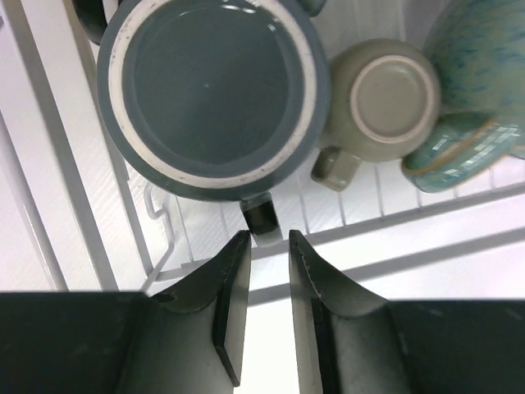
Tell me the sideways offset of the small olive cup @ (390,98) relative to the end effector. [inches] Right by 2.2in.
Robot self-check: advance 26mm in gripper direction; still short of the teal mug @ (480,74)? Yes.
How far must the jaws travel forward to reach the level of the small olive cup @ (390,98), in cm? 4.7cm.
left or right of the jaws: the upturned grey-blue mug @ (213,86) Left.
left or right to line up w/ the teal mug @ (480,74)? Right.
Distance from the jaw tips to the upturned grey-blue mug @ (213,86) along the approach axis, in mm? 20mm.
